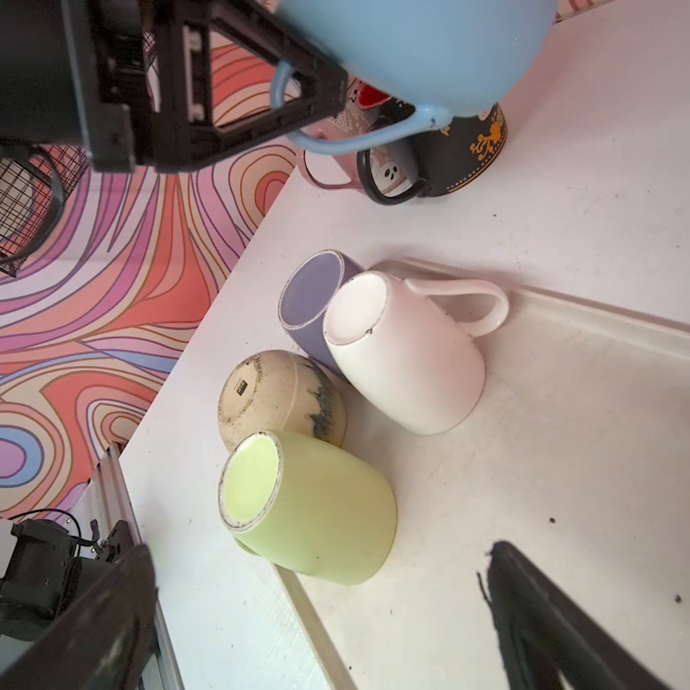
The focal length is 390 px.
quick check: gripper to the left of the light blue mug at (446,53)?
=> yes
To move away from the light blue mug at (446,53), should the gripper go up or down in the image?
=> down
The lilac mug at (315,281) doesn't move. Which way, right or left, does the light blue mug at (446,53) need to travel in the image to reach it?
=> left
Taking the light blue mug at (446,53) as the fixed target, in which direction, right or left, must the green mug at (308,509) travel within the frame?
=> right
